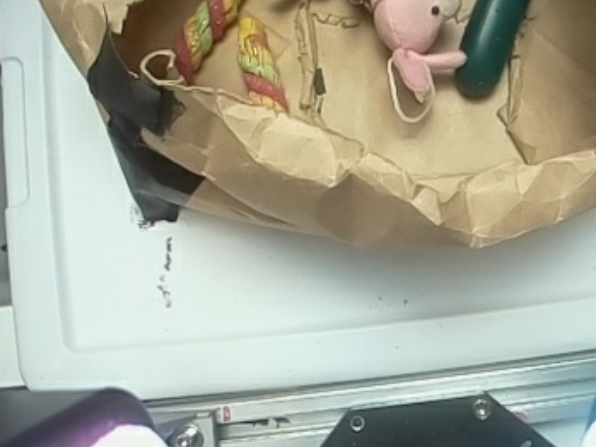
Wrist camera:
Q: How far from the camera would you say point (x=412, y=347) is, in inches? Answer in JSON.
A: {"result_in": 11.0}
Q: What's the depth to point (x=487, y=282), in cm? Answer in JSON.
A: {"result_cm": 27.6}
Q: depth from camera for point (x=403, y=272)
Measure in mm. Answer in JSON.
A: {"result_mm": 282}
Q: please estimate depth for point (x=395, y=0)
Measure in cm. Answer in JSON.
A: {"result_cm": 26.8}
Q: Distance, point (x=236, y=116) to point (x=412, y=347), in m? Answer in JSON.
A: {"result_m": 0.151}
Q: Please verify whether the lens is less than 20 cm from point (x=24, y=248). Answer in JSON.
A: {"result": false}
